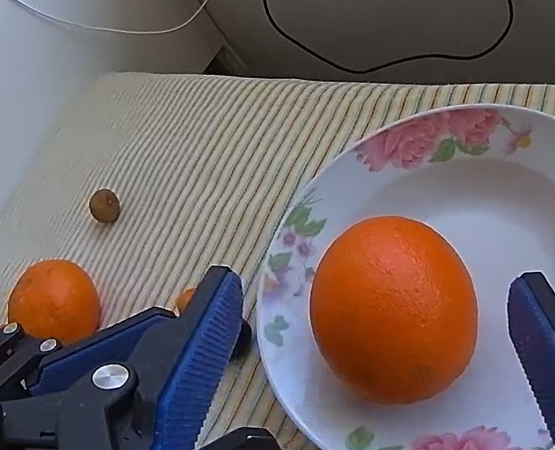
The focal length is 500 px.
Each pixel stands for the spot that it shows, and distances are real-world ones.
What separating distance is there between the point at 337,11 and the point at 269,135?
26.2 centimetres

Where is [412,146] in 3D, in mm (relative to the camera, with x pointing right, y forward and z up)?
(68, 246, 39)

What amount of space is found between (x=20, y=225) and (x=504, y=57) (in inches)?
20.93

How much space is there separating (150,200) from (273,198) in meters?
0.113

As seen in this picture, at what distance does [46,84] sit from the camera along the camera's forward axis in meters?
0.527

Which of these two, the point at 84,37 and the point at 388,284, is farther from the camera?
the point at 84,37

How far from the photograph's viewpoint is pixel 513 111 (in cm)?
21.6

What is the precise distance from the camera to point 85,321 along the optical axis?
0.318 meters

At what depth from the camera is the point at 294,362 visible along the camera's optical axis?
218 mm

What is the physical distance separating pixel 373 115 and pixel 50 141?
1.320ft

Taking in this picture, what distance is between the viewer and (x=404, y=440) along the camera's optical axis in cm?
17.9

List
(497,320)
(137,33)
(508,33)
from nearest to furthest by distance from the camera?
(497,320), (508,33), (137,33)

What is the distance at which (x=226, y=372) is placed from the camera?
0.267m

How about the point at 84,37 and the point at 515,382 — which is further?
the point at 84,37

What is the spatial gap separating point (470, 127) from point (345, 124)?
0.100m

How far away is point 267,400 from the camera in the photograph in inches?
9.65

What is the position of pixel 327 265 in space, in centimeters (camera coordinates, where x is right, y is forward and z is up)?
(1.8, 18.9, -1.5)

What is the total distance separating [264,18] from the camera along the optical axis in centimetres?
59.9

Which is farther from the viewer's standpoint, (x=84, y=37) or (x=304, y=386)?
(x=84, y=37)

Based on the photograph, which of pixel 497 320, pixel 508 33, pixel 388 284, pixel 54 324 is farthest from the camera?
pixel 508 33

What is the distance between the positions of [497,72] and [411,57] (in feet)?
0.331

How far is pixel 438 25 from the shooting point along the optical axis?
0.472 meters

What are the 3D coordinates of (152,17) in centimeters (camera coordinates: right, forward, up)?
(-17.2, 60.8, 26.4)
